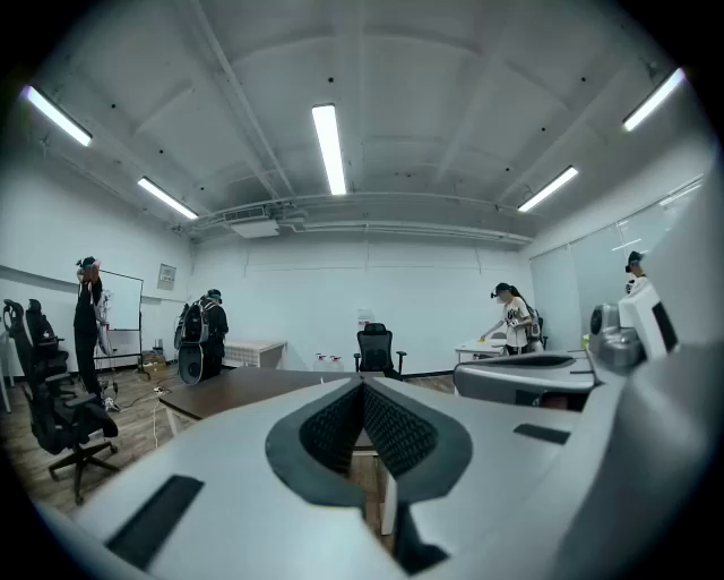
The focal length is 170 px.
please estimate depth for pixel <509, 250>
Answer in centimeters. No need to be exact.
363
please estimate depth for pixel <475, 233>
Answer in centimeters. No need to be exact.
320
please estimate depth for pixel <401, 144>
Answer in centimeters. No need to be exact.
238
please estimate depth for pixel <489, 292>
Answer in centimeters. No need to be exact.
347
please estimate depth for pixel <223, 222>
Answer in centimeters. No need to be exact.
313
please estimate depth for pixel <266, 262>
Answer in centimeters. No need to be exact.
369
